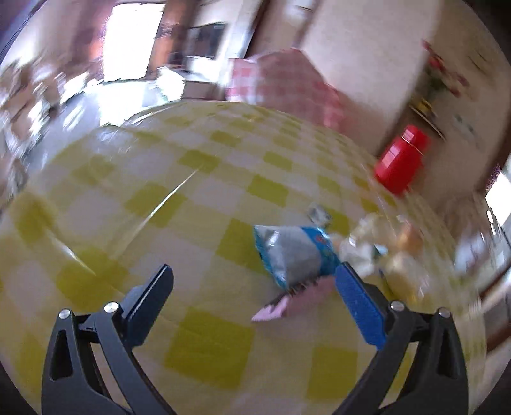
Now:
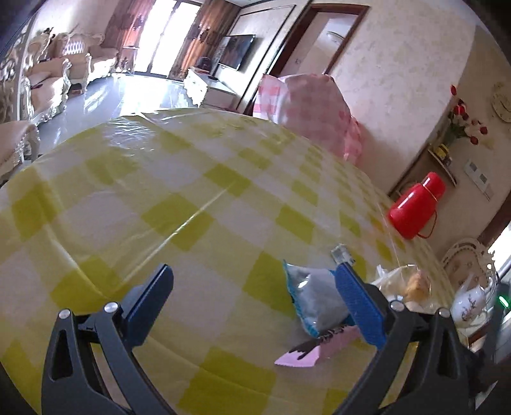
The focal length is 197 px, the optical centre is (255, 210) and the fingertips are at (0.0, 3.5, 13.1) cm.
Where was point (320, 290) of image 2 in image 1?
[289, 246]
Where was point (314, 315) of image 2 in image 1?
[283, 268]
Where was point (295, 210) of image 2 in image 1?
[268, 178]
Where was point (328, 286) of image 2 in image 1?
[299, 242]
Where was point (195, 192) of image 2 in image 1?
[169, 177]
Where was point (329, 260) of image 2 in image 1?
[304, 219]
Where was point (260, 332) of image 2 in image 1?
[233, 289]
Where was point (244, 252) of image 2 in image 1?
[215, 220]
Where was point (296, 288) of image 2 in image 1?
[264, 245]
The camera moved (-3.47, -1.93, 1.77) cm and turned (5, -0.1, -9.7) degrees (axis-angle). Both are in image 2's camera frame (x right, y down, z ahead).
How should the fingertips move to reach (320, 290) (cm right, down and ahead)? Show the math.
In image 1: (289, 246)
Lens distortion: too large to triangulate
Depth ~ 15.9 cm
Right of the camera ~ 5.8 cm
Down from the camera ~ 7.2 cm
From the fingertips = (right, down, depth) - fingertips = (5.8, 7.2, 15.9) - (0.0, 3.5, 13.1) = (5.8, 3.7, 2.8) cm
Would the fingertips close on that exact spot? no
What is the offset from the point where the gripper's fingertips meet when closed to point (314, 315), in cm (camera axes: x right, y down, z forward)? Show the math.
In image 1: (283, 268)
Lens distortion: too large to triangulate
Depth ~ 14.1 cm
Right of the camera ~ 4.9 cm
Down from the camera ~ 8.7 cm
From the fingertips = (right, down, depth) - fingertips = (4.9, 8.7, 14.1) - (0.0, 3.5, 13.1) = (4.9, 5.2, 1.0) cm
Would the fingertips close on that exact spot? no
